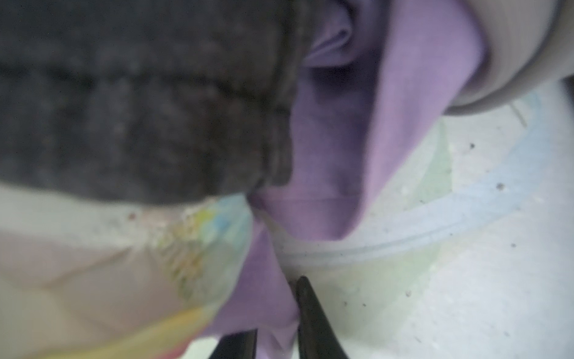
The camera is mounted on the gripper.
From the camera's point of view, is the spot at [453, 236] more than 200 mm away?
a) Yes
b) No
b
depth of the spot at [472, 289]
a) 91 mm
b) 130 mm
a
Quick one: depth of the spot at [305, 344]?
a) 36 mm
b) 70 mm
b
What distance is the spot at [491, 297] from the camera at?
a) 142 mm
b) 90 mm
b
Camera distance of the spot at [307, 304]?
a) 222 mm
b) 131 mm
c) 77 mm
c
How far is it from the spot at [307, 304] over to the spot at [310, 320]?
7 mm
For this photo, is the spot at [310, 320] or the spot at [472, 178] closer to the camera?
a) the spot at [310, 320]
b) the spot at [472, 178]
a
